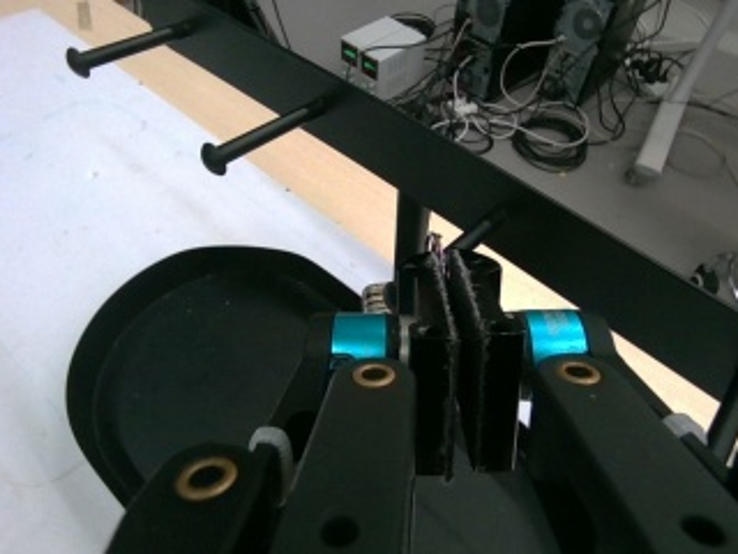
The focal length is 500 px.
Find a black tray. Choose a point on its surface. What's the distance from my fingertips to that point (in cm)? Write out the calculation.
Where the fingertips would meet: pixel (431, 305), depth ≈ 11.2 cm
Black tray: pixel (190, 349), depth ≈ 30.2 cm
Ahead = object depth - fingertip depth = 30.2 - 11.2 = 19.0 cm
Right of the fingertips ≈ -13.1 cm
Down from the fingertips ≈ 3.8 cm
Straight-line distance = √(ahead² + right² + down²) = √(19.0² + (-13.1)² + 3.8²) = 23.4 cm
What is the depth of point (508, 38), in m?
1.445
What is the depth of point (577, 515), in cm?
6.1
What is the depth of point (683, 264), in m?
1.283
